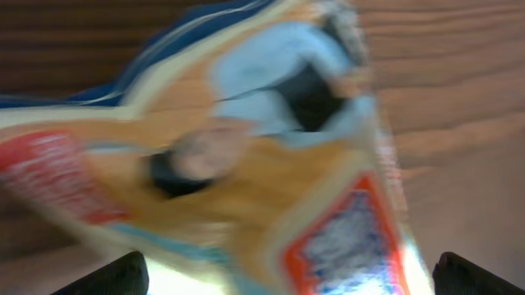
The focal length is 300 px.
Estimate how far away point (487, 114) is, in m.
0.19
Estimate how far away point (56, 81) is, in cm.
9.7
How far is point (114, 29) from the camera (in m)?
0.10
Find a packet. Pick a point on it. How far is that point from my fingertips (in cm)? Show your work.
Where the fingertips would meet: at (285, 270), depth: about 9.5 cm
Packet: at (211, 163), depth: about 11.9 cm
Forward = object depth - fingertip depth = 11.9 - 9.5 = 2.4 cm
Right of the fingertips: about -3.0 cm
Down from the fingertips: about -3.4 cm
Total distance = sqrt(forward^2 + right^2 + down^2) = sqrt(2.4^2 + (-3.0)^2 + (-3.4)^2) = 5.1 cm
